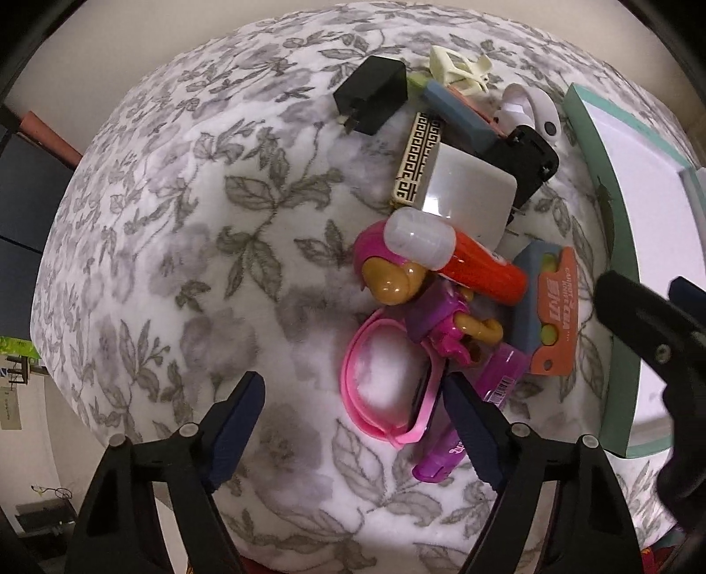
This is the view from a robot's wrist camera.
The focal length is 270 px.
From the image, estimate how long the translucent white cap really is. In the real world, the longest dimension of the translucent white cap is about 0.027 m.
